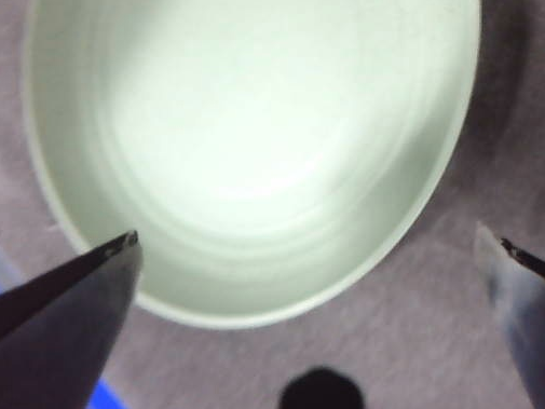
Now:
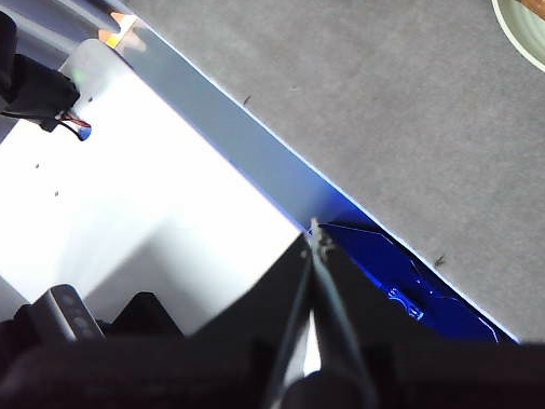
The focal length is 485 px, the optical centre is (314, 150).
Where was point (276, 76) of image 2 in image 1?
[26, 204]
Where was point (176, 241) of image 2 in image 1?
out of view
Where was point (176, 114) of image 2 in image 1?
out of view
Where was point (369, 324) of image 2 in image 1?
on the gripper
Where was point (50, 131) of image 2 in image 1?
out of view
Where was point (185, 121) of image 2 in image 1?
out of view
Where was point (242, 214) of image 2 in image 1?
out of view
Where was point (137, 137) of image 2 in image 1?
out of view
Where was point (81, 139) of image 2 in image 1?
out of view
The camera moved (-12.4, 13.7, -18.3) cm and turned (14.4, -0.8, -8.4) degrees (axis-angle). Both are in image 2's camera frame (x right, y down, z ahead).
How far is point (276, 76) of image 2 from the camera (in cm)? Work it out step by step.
In image 1: (26, 204)
Lens distortion: small
With the camera's turn undone = (26, 204) rotated by (-14.4, 0.8, 8.4) degrees = (7, 287)
Disparity in x = 7 - 276 = -269 px
Pixels from centre = 7 - 314 = -307 px
Depth = (focal length * move right - pixels from centre * move ahead) / disparity = (485 * (-12.4) - (-307) * (-18.3)) / (-269) = (-6014 - 5618.1) / (-269) = -11632.1 / (-269) = 43.2 cm
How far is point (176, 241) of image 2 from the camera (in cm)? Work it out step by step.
In image 1: out of view, so can't triangulate
Estimated depth: about 42.8 cm
